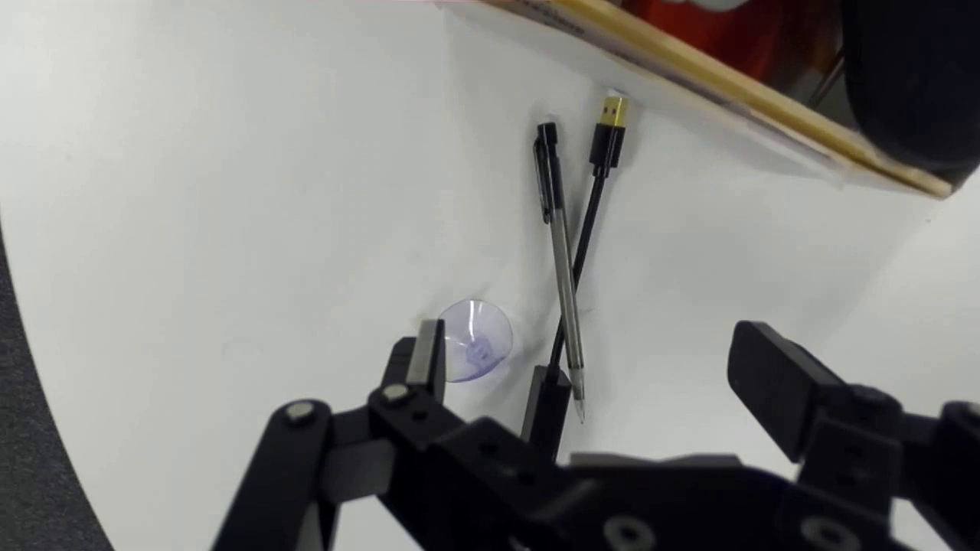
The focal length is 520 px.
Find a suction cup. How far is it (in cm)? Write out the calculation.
Position in the image: (477, 342)
Edges: (474, 299), (482, 377)
Size in pixels = sqrt((482 - 474)^2 + (377 - 299)^2) = 78 px
Physical size ≈ 4.4 cm
Distance = focal length * physical size / size in pixels = 520 * 4.4 / 78 = 29.3 cm
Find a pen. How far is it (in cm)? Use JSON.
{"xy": [566, 268], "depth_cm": 25.8}
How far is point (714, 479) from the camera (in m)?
0.086
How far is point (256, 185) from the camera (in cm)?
25.1
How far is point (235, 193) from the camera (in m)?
0.251
